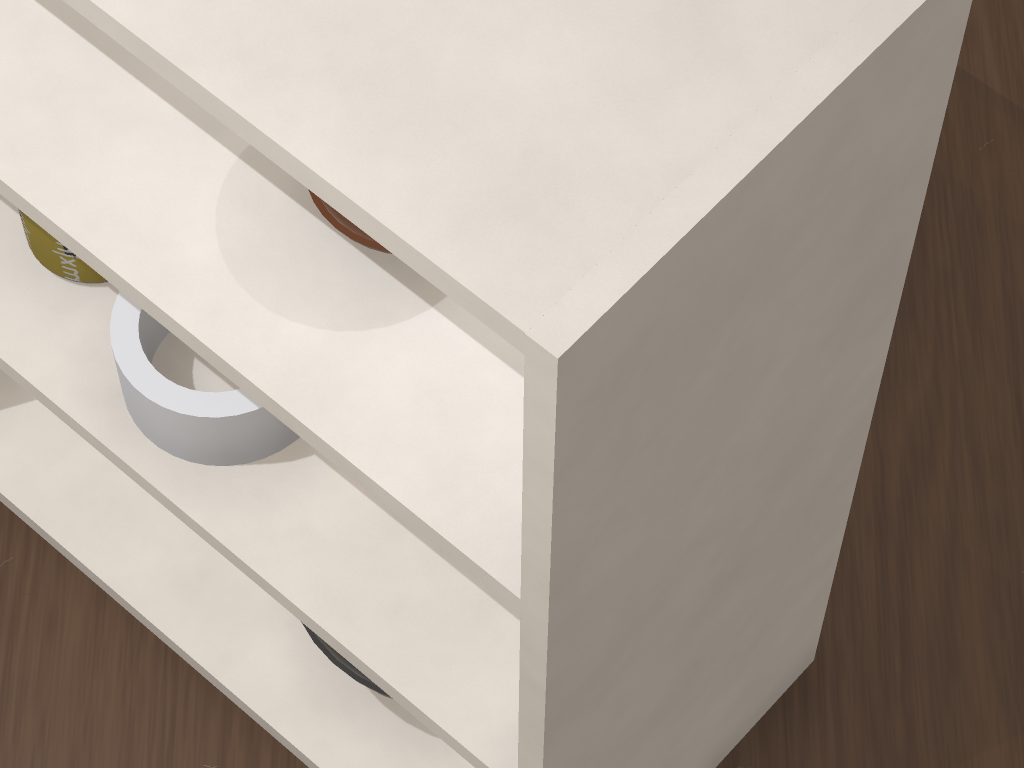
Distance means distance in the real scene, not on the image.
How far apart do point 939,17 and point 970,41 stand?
0.754 metres

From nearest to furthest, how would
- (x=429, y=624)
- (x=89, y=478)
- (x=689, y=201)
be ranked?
(x=689, y=201), (x=429, y=624), (x=89, y=478)

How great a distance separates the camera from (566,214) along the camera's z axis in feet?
3.021

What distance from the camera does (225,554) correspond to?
4.321 feet

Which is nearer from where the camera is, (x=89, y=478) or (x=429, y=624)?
(x=429, y=624)

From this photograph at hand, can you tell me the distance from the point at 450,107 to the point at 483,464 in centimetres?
20.4

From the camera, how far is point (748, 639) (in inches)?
53.47

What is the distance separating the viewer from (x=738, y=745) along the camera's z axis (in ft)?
4.890

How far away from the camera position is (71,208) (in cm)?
116.3

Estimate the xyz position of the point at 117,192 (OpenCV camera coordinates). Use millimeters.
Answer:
(-167, -81, 1167)

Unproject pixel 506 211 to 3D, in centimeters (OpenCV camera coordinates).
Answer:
(-0.2, -5.8, 92.1)

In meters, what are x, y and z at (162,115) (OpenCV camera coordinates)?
(-0.151, -0.116, 1.187)

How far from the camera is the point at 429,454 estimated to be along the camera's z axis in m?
1.104

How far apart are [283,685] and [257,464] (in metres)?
0.203

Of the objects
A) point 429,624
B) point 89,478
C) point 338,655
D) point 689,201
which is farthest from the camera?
point 89,478

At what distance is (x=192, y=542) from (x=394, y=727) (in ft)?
0.524

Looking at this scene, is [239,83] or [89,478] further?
[89,478]

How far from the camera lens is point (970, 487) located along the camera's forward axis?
1570 mm

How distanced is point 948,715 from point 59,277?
0.533m

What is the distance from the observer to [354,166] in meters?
0.930

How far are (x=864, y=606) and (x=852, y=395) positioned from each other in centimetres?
33.2

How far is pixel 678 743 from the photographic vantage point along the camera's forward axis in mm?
1377
